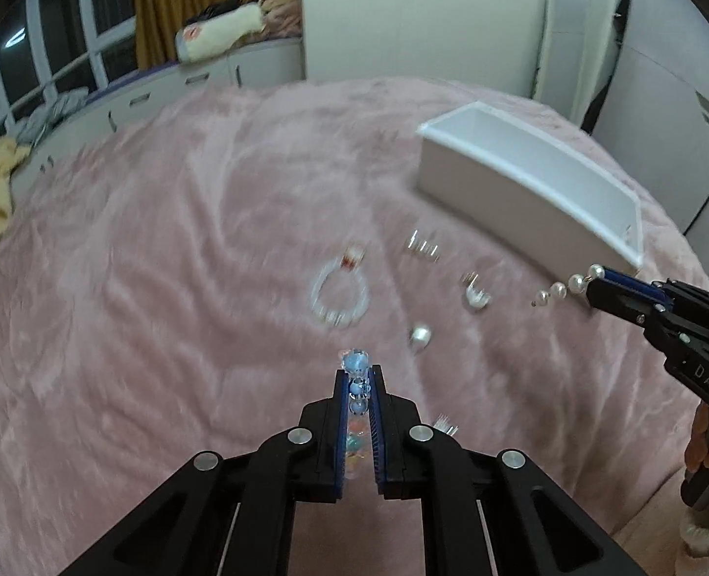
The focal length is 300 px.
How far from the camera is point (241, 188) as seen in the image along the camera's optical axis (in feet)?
1.131

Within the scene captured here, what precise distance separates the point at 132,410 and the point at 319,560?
181 millimetres

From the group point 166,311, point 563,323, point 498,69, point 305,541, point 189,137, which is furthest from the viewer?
point 498,69

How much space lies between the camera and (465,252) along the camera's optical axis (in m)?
0.318

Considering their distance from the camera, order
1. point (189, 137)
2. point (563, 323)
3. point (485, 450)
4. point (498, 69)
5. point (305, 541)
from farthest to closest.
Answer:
point (498, 69) > point (189, 137) > point (563, 323) > point (485, 450) > point (305, 541)

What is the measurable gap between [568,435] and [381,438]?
25.4 cm

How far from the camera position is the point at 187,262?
0.262 meters

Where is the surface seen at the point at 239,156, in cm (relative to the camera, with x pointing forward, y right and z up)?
(40.1, -17.2, 20.0)

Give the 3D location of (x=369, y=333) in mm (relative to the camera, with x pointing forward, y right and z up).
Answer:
(250, 13, -38)

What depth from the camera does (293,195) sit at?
0.334 metres

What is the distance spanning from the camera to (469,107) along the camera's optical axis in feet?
1.216

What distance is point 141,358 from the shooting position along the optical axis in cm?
20.1

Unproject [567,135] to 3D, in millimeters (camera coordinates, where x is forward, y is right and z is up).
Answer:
(551, 541, 396)

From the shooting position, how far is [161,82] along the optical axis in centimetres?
105.6

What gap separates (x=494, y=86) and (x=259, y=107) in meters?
1.334

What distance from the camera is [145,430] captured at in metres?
0.172

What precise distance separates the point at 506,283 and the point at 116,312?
15.47 inches

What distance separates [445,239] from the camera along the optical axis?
12.86 inches

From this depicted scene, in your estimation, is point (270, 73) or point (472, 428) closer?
point (472, 428)

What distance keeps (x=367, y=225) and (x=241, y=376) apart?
0.204 m

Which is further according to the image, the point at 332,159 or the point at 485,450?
the point at 332,159

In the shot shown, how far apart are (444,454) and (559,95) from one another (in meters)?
2.010

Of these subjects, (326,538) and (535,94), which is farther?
(535,94)
